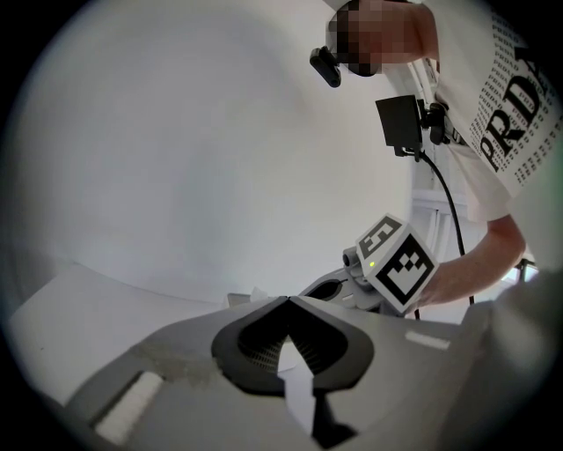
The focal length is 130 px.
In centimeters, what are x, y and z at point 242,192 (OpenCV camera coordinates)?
(-8.7, -7.3, 27.2)

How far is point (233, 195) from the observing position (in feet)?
0.863

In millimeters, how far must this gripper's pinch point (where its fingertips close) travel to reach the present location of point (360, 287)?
84

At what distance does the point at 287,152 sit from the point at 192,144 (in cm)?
22.0

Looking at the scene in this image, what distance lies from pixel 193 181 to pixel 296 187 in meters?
0.247

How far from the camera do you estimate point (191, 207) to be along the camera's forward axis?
0.726 feet

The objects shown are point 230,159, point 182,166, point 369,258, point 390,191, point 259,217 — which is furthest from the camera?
point 390,191

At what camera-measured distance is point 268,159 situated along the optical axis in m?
0.292

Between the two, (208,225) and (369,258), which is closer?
(369,258)

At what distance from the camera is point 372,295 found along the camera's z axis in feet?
0.364

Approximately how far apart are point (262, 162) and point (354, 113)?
0.551 m

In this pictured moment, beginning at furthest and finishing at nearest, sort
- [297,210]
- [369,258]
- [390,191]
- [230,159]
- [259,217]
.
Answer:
[390,191] > [297,210] > [259,217] > [230,159] > [369,258]

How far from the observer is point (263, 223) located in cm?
31.0

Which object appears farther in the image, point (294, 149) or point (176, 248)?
point (294, 149)

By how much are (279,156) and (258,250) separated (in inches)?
9.33

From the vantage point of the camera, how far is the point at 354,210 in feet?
1.694

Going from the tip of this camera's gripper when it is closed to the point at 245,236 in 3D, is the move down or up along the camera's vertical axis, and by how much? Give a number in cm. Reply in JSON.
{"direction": "up", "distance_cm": 3.1}

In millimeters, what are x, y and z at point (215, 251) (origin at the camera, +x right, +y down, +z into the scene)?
(-141, 52, 259)

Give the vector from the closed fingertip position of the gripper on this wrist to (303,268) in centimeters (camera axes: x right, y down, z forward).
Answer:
(5.7, 7.7, 29.1)

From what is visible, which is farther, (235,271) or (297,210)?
(297,210)

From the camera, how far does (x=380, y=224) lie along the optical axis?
0.507 ft

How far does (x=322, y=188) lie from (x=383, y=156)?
622 mm

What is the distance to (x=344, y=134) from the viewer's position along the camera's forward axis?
0.428 meters

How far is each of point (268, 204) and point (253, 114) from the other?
0.220 meters

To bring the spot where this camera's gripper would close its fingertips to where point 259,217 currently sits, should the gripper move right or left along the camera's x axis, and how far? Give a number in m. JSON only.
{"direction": "left", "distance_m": 0.063}

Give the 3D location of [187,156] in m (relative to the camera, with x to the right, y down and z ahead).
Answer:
(-0.180, -0.133, 0.202)

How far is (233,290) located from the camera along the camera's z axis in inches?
11.40
